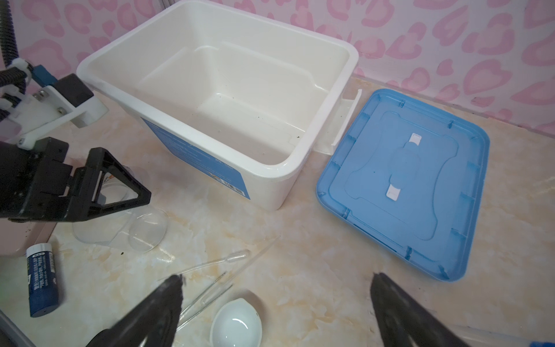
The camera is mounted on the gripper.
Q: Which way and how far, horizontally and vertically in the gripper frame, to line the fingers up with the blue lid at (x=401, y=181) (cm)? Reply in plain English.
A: To center the blue lid at (x=401, y=181) on the tool axis, the gripper moves 23.6 centimeters to the right and 8.5 centimeters down.
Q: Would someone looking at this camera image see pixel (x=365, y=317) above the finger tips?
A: No.
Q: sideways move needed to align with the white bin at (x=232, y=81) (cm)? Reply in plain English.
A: The left/right displacement of the white bin at (x=232, y=81) relative to the tool tip is 9.1 centimeters to the left.
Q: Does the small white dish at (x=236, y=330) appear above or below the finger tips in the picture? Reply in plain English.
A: In the picture, the small white dish at (x=236, y=330) is below the finger tips.
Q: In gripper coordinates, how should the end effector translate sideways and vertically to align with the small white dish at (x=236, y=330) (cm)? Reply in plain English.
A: In the gripper's frame, pointing the fingers straight at the small white dish at (x=236, y=330) calls for a shift of 5.1 centimeters to the left and 19.9 centimeters down.
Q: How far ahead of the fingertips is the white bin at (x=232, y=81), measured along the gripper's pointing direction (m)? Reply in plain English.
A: The remaining forward travel before the fingers are even with the white bin at (x=232, y=81) is 0.407 meters.
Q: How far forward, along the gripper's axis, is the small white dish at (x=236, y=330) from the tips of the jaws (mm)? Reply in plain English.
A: The forward distance from the fingertips along the approach axis to the small white dish at (x=236, y=330) is 81 millimeters.
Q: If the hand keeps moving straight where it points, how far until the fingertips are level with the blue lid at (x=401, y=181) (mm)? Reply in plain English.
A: Depth-wise, along the approach, the blue lid at (x=401, y=181) lies in front of the fingers by 251 millimeters.
